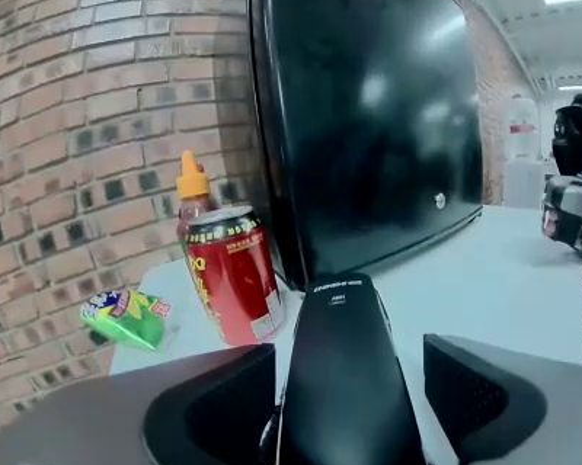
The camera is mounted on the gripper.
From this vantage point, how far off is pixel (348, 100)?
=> About 18.6 cm.
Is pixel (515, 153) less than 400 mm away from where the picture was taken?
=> no
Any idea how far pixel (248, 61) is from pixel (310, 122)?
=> Looks like 9.3 cm.
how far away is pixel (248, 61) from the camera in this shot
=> Maybe 18.7 cm.
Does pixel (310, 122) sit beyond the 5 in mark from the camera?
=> yes
